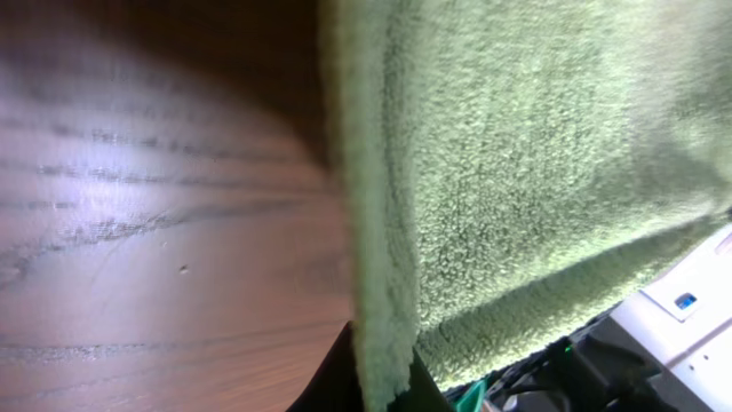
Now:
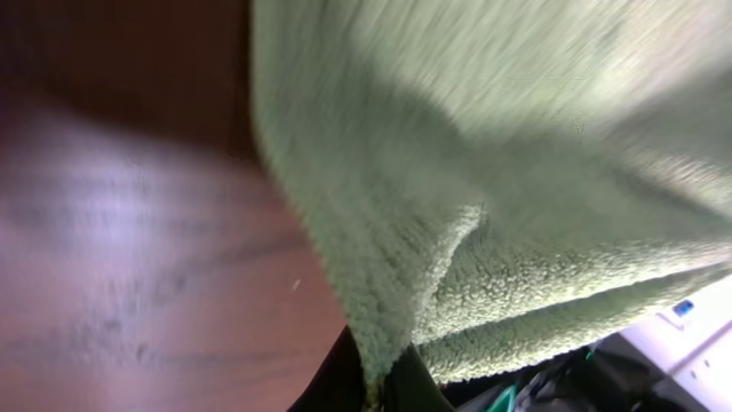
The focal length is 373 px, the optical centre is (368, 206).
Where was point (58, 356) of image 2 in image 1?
out of view
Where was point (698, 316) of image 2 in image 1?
[700, 309]
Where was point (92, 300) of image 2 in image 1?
out of view
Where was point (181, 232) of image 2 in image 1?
[4, 209]
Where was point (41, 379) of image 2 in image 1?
out of view
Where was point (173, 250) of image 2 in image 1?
[0, 228]
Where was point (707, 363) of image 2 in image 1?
[706, 356]
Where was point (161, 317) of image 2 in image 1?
[12, 303]
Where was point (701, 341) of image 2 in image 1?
[701, 335]
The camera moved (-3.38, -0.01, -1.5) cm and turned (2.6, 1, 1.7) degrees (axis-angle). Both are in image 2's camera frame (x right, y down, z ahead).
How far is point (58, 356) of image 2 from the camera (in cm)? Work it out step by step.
In image 1: out of view, so can't triangulate
Depth by eye ≈ 10.0 cm
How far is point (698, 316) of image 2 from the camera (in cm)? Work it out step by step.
In image 1: (700, 309)
Lens distortion: small
Corrected for the turn = (700, 309) rotated by (-2.6, -1, -1.7) degrees = (696, 316)
Disparity in x = 696 − 698 = -2 px, too small to triangulate
Depth by eye ≈ 296.6 cm
